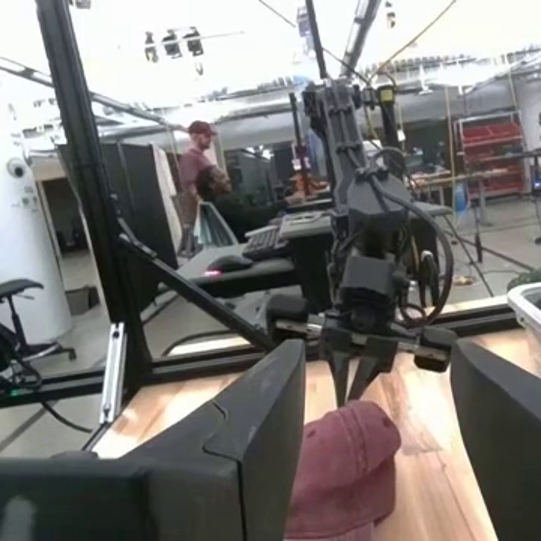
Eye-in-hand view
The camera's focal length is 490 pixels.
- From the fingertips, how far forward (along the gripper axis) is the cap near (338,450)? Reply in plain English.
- 21.3cm more.
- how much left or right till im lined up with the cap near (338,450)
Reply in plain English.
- Maybe 0.6cm left.
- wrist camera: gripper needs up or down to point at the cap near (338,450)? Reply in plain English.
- That's a move down.
